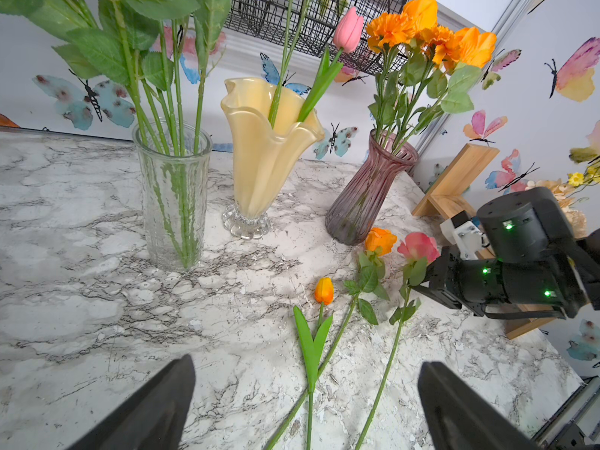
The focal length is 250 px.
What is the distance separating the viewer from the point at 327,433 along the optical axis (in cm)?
31.7

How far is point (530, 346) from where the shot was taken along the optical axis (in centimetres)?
53.5

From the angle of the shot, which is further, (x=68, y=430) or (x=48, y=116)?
(x=48, y=116)

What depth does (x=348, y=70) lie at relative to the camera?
62.7 cm

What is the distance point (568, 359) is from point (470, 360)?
351 mm

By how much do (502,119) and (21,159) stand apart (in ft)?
3.657

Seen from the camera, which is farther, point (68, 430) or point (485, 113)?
point (485, 113)

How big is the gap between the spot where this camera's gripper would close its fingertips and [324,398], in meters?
0.303

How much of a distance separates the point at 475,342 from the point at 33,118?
0.935 m

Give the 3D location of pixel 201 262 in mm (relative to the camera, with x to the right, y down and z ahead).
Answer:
(-160, 58, 413)

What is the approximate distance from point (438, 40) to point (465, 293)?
35.2 cm

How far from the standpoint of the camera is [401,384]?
1.280 ft

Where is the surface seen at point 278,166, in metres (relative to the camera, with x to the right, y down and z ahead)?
(-0.030, -0.078, 0.363)

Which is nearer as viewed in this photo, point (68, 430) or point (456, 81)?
point (68, 430)

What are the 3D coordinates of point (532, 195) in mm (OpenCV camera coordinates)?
(233, -28, 247)

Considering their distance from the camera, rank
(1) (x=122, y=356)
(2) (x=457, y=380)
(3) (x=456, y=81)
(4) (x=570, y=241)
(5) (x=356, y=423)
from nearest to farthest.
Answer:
1. (2) (x=457, y=380)
2. (4) (x=570, y=241)
3. (1) (x=122, y=356)
4. (5) (x=356, y=423)
5. (3) (x=456, y=81)

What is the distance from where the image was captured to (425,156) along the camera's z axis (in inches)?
36.11

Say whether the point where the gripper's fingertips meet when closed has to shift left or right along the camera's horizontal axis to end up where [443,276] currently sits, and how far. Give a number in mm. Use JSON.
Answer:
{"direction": "right", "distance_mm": 190}

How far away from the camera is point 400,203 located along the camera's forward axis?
748mm

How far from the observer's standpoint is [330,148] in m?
0.760

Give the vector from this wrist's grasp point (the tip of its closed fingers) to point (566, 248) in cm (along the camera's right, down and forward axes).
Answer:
(25.1, -3.1, 13.9)

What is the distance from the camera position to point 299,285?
1.464ft

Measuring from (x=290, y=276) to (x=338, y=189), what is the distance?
317mm

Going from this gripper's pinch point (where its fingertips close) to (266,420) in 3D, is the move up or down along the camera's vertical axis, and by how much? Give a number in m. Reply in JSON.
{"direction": "down", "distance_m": 0.172}

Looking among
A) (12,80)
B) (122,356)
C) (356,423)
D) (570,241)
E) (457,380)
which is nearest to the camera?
(457,380)

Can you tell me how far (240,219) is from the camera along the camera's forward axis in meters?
0.462

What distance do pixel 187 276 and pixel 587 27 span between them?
3.280 ft
